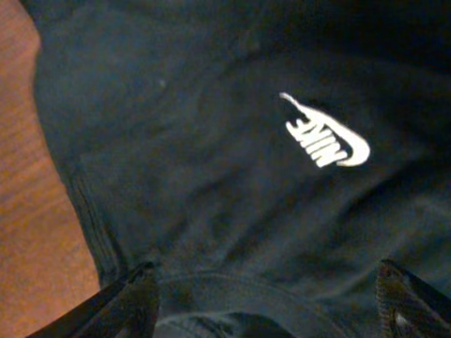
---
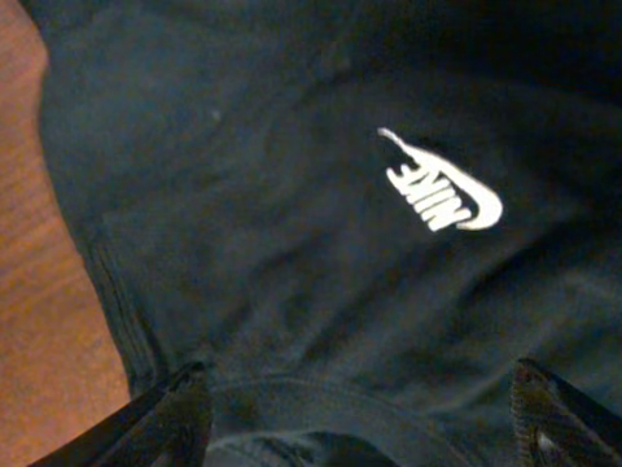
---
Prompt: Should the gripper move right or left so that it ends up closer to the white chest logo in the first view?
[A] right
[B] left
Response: [A] right

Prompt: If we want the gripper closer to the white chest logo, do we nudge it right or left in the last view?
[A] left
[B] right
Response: [B] right

